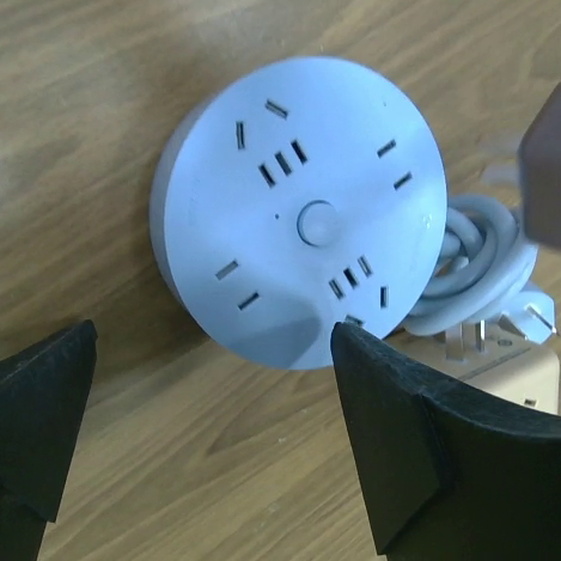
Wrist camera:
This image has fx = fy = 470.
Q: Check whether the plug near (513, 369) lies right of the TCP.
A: Yes.
